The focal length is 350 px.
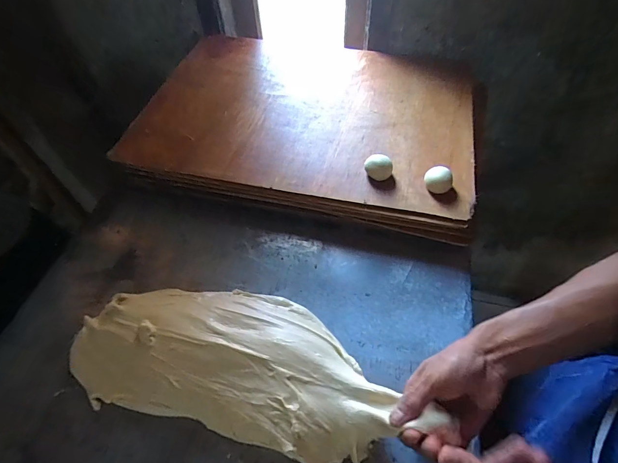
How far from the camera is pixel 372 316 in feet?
1.612

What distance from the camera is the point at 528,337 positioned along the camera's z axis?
1.216 feet

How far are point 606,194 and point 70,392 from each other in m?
1.306

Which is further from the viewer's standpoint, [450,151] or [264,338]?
[450,151]

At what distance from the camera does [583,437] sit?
0.372 metres

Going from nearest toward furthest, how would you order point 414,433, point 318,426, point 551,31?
point 414,433, point 318,426, point 551,31

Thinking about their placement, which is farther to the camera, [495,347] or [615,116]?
[615,116]

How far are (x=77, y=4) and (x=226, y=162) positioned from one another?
70.7 centimetres

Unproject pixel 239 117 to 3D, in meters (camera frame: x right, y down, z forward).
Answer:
(-0.131, -0.216, 0.661)

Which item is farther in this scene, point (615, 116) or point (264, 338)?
point (615, 116)

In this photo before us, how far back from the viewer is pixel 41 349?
48.9 cm

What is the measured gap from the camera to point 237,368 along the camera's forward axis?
424mm

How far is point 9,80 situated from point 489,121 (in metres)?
1.394

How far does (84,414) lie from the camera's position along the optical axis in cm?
44.1

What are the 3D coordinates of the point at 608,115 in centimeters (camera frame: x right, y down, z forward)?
(72.9, -28.4, 84.0)

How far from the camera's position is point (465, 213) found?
51.4 cm

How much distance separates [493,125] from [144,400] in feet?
3.044

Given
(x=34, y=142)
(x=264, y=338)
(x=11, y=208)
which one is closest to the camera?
(x=264, y=338)

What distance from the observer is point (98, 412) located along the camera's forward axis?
441mm

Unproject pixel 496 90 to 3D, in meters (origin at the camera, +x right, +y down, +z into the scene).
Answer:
(0.424, -0.320, 0.784)

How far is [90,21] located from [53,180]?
3.317ft

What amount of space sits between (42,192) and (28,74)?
2.517ft

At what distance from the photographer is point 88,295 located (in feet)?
1.756
